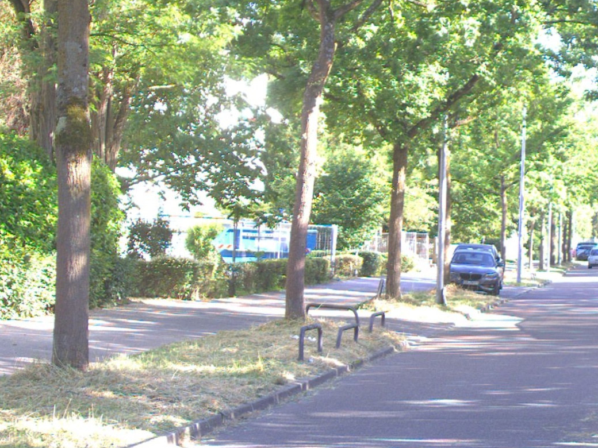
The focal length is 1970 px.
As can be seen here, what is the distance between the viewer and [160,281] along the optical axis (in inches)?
1802

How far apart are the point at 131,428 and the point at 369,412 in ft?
12.8

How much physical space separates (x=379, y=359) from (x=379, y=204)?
53.0 m

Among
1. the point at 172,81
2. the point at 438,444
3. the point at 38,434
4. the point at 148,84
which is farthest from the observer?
the point at 172,81

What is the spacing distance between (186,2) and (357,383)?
494 inches

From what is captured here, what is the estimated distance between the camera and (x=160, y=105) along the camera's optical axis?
139ft

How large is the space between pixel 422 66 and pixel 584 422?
23.2 metres

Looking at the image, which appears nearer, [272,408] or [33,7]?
[272,408]

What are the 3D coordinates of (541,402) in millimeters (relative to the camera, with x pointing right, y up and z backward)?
(2511, -1840, -20352)

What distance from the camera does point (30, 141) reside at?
35.0 metres

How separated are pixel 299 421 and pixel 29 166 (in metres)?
16.8

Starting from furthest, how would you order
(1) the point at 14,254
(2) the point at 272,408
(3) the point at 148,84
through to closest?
(3) the point at 148,84, (1) the point at 14,254, (2) the point at 272,408

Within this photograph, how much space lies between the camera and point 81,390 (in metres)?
18.0

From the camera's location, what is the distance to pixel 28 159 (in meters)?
34.5

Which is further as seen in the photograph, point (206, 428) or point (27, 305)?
point (27, 305)

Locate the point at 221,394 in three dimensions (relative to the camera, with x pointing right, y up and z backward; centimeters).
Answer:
(-72, -159, -1836)

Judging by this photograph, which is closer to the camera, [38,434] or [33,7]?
[38,434]

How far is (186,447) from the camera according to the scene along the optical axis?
50.8 feet

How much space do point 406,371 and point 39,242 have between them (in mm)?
9675

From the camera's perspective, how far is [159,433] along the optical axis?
50.5ft

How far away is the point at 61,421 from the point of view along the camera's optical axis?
16.3 m

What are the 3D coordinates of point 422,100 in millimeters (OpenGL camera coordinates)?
(2612, 2595, -41520)

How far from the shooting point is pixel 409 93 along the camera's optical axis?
42.5 metres
